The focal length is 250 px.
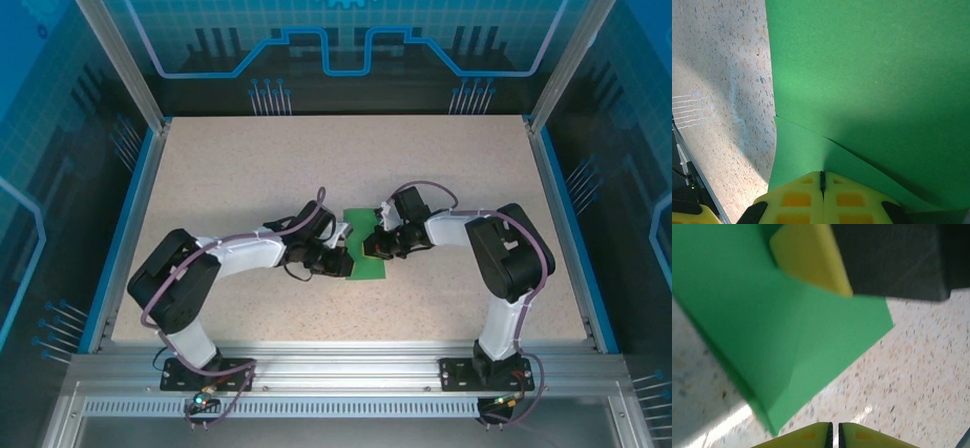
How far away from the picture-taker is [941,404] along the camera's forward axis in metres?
0.21

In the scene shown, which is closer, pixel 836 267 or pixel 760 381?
pixel 836 267

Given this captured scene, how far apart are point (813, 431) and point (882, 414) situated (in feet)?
0.33

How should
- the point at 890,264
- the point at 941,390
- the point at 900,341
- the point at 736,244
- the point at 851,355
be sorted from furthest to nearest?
1. the point at 941,390
2. the point at 900,341
3. the point at 851,355
4. the point at 736,244
5. the point at 890,264

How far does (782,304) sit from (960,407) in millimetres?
201

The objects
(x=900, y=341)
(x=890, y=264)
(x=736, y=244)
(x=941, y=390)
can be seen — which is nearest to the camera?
(x=890, y=264)

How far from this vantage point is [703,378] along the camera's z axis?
0.10 meters

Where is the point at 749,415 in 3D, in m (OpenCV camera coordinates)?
(-0.032, 0.036, 0.114)

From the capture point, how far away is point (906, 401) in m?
0.18

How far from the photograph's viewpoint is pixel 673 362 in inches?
3.76

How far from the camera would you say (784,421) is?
4.90 inches

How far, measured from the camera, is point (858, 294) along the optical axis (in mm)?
90

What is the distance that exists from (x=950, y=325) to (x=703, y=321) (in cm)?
18.1

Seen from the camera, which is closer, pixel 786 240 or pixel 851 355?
pixel 786 240

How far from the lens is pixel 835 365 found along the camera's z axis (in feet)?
0.45

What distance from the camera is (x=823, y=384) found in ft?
0.44

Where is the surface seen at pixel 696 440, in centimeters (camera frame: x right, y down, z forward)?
(-5.1, 4.3, 10.3)

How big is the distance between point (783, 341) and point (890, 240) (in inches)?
2.57

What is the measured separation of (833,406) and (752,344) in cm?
5.9

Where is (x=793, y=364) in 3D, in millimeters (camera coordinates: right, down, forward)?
(-13, 14, 124)

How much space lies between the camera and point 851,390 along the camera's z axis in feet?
0.48

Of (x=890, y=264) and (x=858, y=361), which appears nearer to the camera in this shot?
(x=890, y=264)

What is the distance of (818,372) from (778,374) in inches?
0.89
